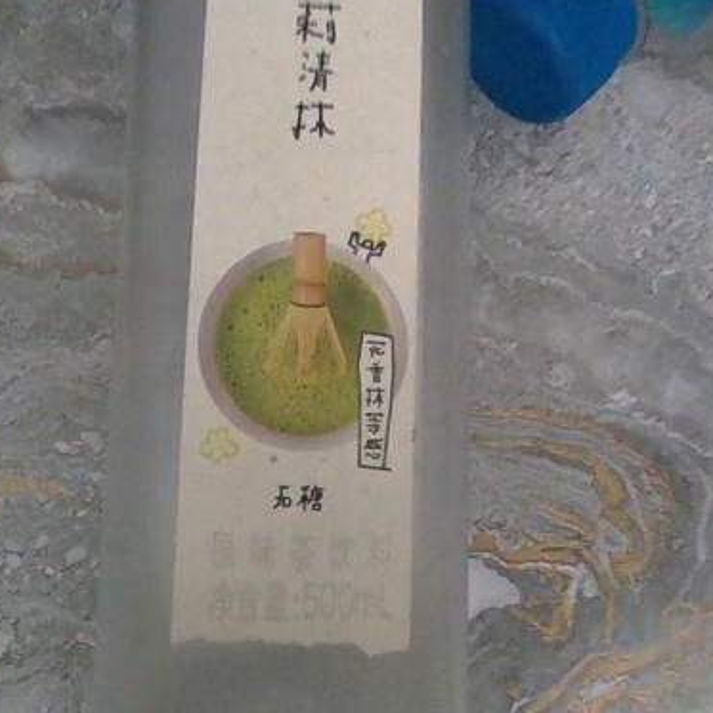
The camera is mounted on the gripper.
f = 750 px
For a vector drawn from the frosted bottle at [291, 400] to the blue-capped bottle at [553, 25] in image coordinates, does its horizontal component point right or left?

right

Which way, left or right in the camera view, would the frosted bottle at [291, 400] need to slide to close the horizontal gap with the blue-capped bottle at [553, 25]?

right

